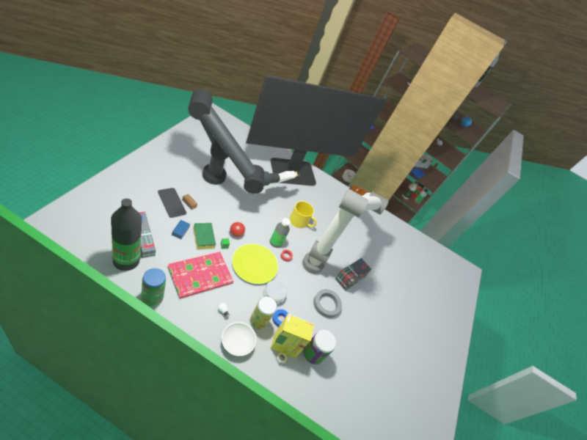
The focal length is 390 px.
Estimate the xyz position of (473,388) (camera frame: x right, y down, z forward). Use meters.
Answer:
(1.137, 1.063, 2.441)

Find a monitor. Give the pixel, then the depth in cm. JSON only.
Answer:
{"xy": [310, 123], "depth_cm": 169.5}

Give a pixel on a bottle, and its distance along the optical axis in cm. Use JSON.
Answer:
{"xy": [279, 233], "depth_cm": 152.2}

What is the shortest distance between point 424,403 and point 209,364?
918 millimetres

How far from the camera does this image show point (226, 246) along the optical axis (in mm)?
1495

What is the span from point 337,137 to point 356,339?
900 millimetres

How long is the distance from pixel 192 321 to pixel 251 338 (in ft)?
0.667

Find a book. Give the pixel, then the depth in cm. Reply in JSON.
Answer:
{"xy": [199, 274], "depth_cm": 138.7}

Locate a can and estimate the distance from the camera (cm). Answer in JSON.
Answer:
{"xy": [275, 291], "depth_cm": 141.9}

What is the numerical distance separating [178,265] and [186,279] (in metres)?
0.060

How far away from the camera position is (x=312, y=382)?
1285 millimetres

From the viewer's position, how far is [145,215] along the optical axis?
1441 mm

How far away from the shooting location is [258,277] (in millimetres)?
1465

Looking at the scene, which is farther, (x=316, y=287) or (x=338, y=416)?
(x=316, y=287)

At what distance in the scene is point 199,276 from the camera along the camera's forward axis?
138.0 centimetres

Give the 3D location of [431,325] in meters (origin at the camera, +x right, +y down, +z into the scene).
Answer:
(0.567, 0.437, 1.594)

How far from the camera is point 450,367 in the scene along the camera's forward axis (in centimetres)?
149.8

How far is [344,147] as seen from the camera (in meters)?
1.845

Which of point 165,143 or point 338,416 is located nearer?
point 338,416

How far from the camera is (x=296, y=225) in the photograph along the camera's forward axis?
5.545ft
